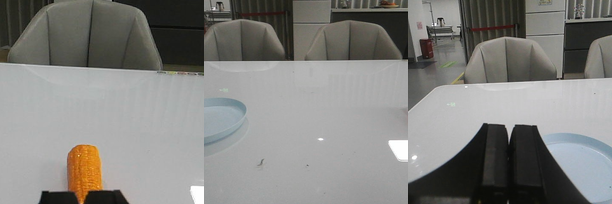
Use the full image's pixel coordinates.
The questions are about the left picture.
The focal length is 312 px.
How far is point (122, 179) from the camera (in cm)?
42.5
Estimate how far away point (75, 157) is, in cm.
39.1
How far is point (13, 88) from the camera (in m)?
0.714
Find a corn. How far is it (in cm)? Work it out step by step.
Position in the image: (84, 166)
Edges: (68, 178), (101, 176)
Size in the image = √((101 - 68)² + (178 - 176)²) = 33 px
Physical size ≈ 3.9 cm
Distance from the camera = focal length · physical size / size in the image = 312 · 3.9 / 33 = 36.9 cm
